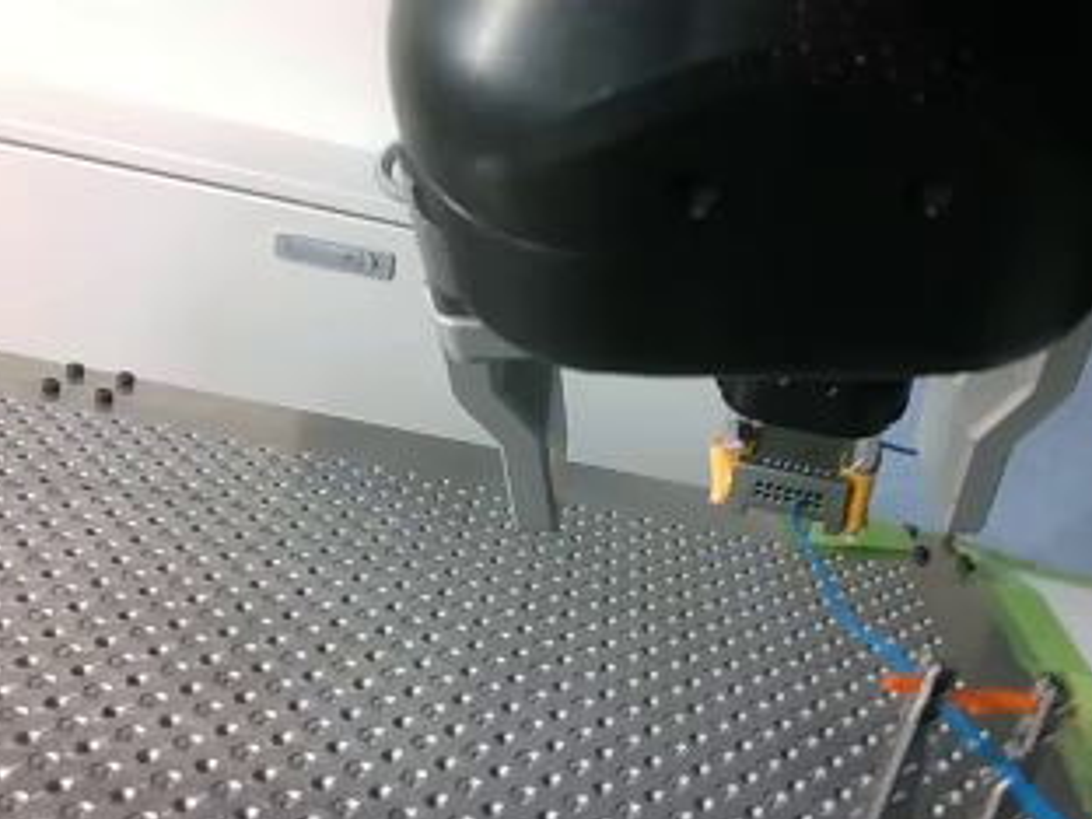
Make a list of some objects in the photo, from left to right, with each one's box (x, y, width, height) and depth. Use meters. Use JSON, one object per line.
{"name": "orange clip", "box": [710, 438, 32, 66], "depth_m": 0.421}
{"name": "orange clip", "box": [844, 469, 31, 67], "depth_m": 0.416}

